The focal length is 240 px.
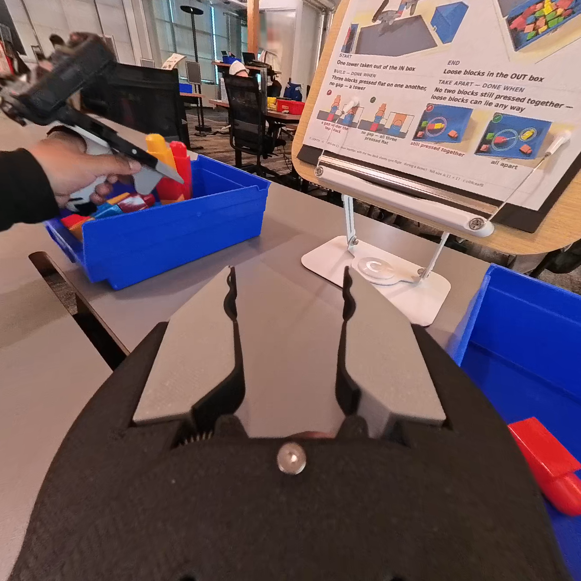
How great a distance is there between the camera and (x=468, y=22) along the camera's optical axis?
237 mm

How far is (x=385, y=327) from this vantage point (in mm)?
88

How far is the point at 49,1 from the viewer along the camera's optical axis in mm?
4607

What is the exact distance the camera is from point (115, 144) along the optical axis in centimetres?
30.9

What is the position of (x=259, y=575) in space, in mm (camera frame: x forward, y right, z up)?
(37, -5, -43)

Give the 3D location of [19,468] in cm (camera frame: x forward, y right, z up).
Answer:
(17.5, -19.5, -12.8)

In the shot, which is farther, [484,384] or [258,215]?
[258,215]

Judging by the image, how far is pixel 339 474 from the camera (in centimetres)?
4.7

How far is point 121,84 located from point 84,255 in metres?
1.787

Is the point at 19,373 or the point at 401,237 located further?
the point at 401,237

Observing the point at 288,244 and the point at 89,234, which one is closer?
the point at 89,234

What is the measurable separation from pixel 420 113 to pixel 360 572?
354 mm

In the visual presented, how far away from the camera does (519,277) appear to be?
10.51 inches

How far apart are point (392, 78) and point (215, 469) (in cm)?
38.4

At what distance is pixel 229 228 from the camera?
1.342ft

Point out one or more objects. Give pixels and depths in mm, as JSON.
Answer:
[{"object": "grey table", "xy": [283, 245], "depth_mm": 465}, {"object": "yellow tower", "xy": [157, 149], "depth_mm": 379}, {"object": "white stand", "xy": [377, 276], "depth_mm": 400}, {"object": "instruction sheet", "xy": [440, 94], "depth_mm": 255}, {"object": "loose red block", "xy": [550, 459], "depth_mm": 186}]

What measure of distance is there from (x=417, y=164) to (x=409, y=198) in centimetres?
4.4

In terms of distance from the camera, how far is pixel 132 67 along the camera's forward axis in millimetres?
1387
